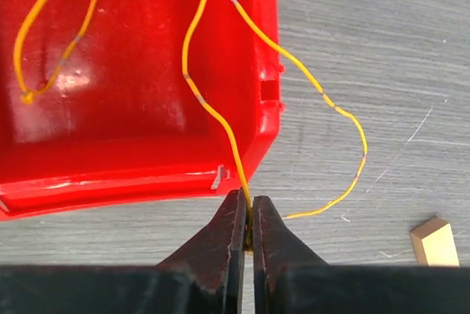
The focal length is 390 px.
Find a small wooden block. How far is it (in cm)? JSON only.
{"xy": [432, 239], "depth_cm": 27.3}
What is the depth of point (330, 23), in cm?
22.5
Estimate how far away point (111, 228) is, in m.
0.21
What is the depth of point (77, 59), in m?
0.19
